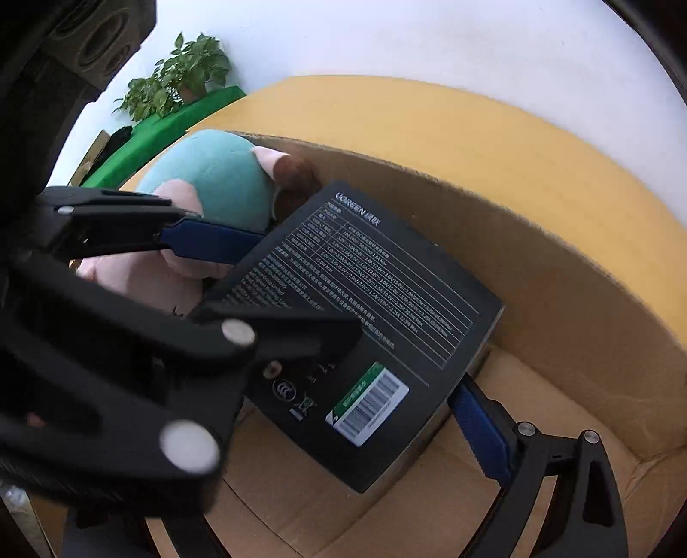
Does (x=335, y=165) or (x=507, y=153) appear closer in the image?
(x=335, y=165)

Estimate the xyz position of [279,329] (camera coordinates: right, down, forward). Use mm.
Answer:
(-18, 9, 73)

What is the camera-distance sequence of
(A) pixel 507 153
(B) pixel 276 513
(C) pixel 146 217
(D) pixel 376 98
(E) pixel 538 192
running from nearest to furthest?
(C) pixel 146 217 → (B) pixel 276 513 → (E) pixel 538 192 → (A) pixel 507 153 → (D) pixel 376 98

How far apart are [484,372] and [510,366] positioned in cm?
1.6

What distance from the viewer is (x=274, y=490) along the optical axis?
11.0 centimetres

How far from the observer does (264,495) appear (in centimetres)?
10.9

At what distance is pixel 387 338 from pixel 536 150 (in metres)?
0.36

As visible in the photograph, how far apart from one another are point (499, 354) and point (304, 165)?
151 mm

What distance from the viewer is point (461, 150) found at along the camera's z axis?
24.7 centimetres

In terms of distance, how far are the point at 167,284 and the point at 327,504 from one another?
133 millimetres

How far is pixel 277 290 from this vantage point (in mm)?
100

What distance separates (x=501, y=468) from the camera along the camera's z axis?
2.20 inches

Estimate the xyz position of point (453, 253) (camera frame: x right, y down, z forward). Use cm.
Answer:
(4.9, -2.0, 11.0)

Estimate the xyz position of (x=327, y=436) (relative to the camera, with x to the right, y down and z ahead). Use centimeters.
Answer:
(-0.5, 4.6, 8.0)

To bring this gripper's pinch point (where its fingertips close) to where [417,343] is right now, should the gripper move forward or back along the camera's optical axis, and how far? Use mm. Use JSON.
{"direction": "back", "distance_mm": 36}

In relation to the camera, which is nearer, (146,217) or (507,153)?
(146,217)

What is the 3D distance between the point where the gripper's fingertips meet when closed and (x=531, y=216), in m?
0.21

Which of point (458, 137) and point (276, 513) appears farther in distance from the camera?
point (458, 137)

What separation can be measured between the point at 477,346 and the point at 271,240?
95 millimetres

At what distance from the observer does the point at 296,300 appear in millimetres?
98

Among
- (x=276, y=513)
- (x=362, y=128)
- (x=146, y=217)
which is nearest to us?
(x=146, y=217)

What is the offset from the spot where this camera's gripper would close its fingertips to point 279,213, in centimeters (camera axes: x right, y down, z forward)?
(-4.2, -9.1, 3.2)

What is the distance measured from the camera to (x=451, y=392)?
0.311ft

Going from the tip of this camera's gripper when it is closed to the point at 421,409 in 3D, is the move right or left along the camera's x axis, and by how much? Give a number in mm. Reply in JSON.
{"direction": "right", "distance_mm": 26}

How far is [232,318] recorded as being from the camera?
0.06m

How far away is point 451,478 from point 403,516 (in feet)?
0.10

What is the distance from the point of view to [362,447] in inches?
3.08
